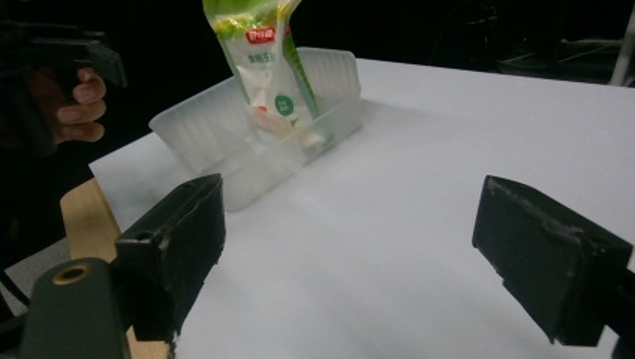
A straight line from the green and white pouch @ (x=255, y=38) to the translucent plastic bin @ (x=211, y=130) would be fourteen centimetres long.
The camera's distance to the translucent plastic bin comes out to forty-four centimetres.
